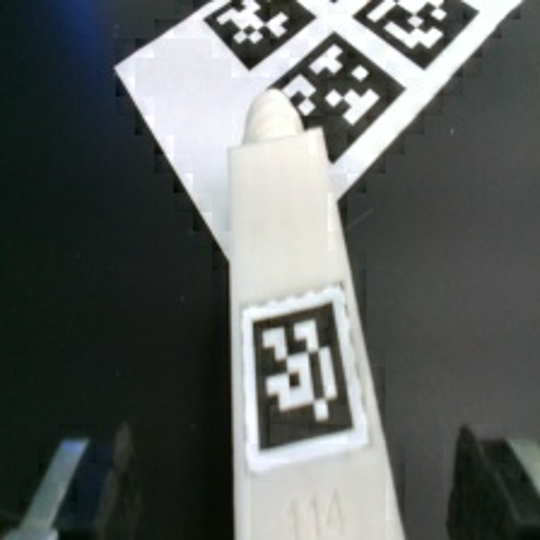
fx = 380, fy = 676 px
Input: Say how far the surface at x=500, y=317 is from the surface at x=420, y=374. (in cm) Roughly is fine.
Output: 3
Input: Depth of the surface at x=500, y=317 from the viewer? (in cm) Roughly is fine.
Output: 12
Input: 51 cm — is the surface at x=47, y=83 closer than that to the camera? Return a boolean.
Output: true
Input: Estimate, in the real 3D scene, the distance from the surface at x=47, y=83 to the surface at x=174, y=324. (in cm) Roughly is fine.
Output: 14
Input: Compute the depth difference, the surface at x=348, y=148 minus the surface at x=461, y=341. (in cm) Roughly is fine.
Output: 5
